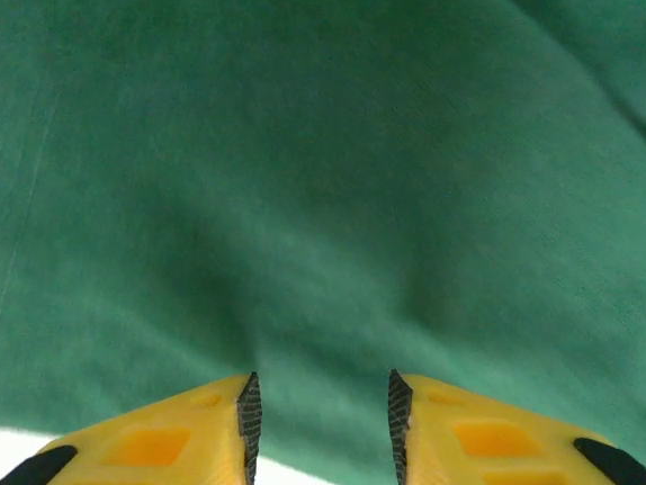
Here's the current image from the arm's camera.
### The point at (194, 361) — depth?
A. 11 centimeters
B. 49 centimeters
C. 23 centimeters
A.

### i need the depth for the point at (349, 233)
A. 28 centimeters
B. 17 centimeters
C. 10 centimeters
C.

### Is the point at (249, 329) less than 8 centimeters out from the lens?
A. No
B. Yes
A.

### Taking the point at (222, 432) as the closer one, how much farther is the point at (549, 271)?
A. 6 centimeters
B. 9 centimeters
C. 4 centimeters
C.

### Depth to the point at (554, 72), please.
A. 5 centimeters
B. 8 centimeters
B.

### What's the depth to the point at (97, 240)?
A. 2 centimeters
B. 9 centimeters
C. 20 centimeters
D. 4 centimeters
B.

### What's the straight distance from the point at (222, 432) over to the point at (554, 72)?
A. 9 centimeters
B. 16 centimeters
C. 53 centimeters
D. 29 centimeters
A.

